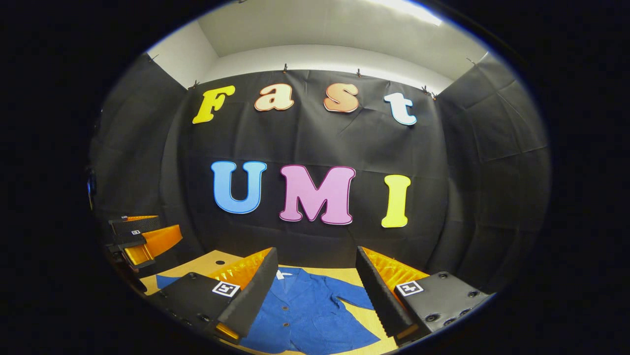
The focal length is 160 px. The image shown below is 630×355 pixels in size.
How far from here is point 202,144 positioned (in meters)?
0.737

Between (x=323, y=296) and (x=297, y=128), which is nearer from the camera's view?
(x=323, y=296)

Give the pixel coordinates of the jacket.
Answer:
(305, 315)

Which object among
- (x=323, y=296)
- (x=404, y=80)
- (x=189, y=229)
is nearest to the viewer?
(x=323, y=296)

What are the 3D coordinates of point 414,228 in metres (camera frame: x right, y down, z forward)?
(0.563, 0.303, 0.741)

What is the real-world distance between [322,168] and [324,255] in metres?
0.524

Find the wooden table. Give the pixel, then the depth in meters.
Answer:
[206,264], 0.582 meters

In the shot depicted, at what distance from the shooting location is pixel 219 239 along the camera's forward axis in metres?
0.780

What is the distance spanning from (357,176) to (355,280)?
1.978 ft

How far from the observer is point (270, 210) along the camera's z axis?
2.536ft

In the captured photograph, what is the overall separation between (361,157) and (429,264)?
934 millimetres

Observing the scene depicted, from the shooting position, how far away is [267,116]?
0.803m

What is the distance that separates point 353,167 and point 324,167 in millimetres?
147

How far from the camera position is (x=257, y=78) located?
2.641 ft

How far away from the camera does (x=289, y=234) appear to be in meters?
0.768

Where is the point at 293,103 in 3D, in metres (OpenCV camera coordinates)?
(-0.134, -0.516, 0.812)

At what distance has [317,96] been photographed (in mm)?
830

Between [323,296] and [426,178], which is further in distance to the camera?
[426,178]

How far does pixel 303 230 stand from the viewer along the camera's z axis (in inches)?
30.07
